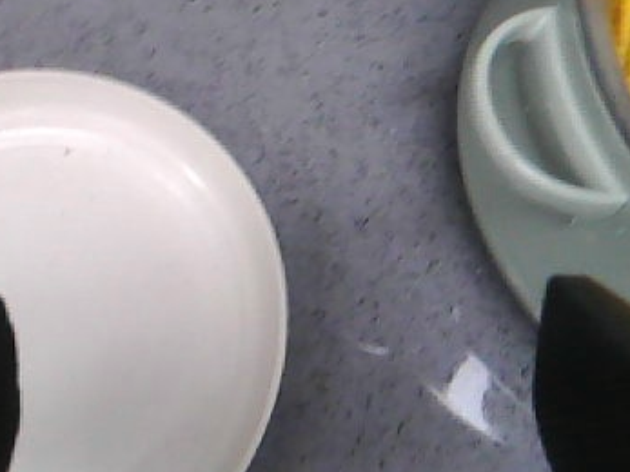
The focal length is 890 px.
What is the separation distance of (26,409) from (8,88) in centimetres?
12.7

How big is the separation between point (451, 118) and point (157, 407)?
18.7 cm

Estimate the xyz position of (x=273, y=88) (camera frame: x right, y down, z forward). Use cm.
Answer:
(-1.9, -6.8, 41.5)

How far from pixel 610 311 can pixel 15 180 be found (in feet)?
0.998

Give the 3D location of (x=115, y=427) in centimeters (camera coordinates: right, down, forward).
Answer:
(-7.5, 7.1, 35.0)

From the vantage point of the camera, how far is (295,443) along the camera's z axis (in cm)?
36.6

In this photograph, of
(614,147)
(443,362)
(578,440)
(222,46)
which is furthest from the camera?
(222,46)

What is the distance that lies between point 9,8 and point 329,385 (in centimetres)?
22.2

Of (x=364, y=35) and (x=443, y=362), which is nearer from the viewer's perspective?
(x=443, y=362)

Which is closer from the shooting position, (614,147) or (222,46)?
(614,147)

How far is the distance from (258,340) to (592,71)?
15.9cm

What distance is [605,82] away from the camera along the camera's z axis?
0.286 m

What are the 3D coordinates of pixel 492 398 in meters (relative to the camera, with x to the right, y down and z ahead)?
(0.072, 0.065, 0.386)

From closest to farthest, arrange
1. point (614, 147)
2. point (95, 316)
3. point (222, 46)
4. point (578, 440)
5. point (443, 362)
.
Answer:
1. point (578, 440)
2. point (614, 147)
3. point (95, 316)
4. point (443, 362)
5. point (222, 46)

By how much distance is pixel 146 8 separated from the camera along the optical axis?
0.417 m

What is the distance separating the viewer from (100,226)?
371 mm

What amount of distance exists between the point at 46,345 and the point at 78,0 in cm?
16.3

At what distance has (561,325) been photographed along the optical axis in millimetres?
115

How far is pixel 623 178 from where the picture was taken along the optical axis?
0.283 metres

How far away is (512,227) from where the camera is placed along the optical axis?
348 mm

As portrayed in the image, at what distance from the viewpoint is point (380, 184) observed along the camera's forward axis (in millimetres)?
409

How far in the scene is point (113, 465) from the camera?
34.7 cm
